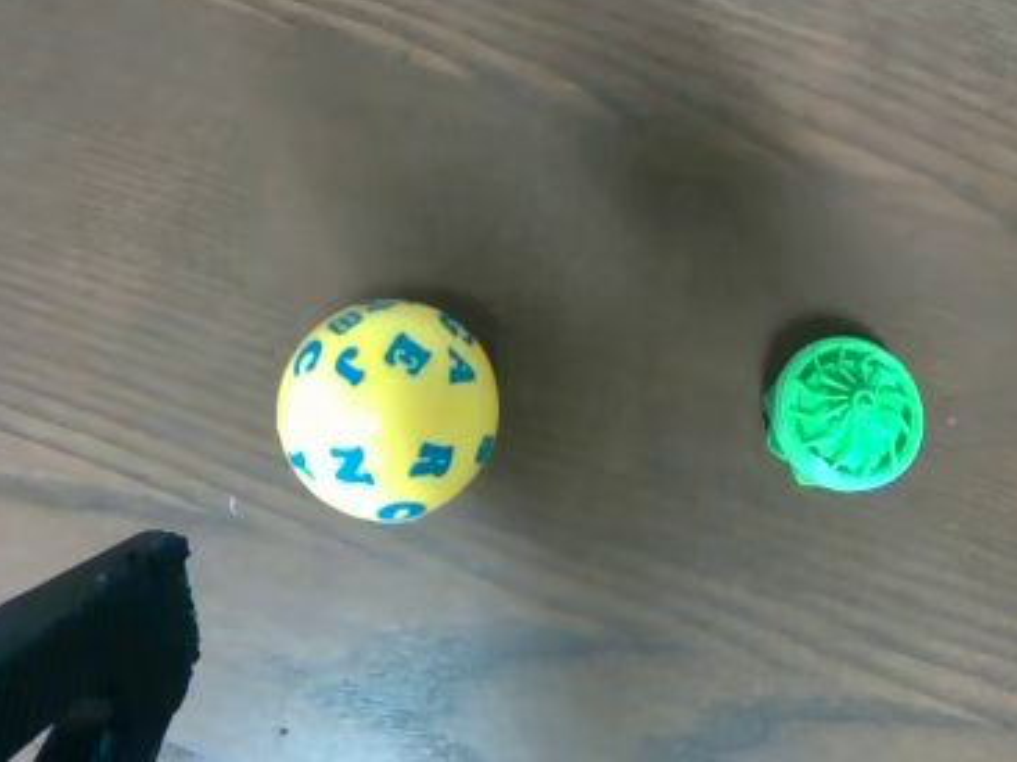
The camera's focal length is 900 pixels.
[request] nearer the camera? the green ball at (846, 414) or the yellow lettered ball at (389, 411)
[reply] the yellow lettered ball
[request] how wide would u say the green ball at (846, 414) is
Give it in centimeters. Roughly is fine. Say it as you would aloud.
[reply] five centimetres
